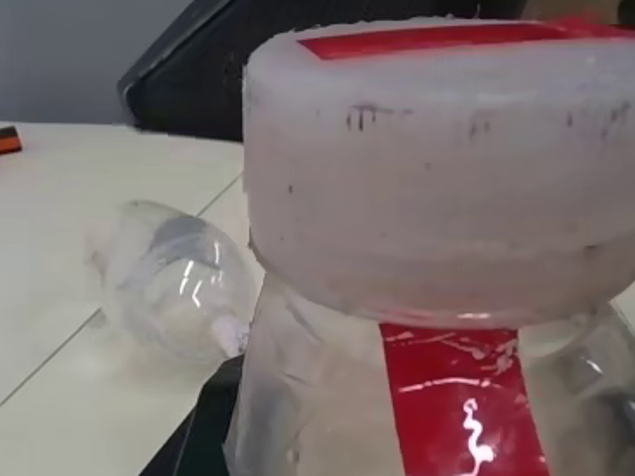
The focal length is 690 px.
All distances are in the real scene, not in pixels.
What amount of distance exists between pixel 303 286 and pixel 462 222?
0.02 metres

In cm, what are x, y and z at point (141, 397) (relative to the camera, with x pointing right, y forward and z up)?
(-8.0, 31.3, -7.3)

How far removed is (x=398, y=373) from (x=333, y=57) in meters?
0.03

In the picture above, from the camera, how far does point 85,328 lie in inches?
14.66

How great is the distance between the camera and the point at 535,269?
5.6 centimetres

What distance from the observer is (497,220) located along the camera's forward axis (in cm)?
5.4

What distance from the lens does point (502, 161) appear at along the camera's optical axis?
0.175 ft

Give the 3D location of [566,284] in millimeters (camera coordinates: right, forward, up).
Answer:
(21, 57, -4)

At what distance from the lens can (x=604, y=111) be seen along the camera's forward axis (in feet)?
0.18

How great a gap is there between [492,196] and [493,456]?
2.1cm

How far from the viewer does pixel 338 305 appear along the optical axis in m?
0.06

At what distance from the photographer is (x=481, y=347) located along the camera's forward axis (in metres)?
0.06

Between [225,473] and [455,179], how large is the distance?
0.117ft

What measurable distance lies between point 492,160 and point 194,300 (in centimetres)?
24.9

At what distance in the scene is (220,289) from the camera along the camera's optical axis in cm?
29.4

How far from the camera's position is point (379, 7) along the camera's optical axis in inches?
3.86

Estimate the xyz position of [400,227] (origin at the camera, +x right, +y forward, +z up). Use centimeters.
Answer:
(0.7, 5.6, 0.1)
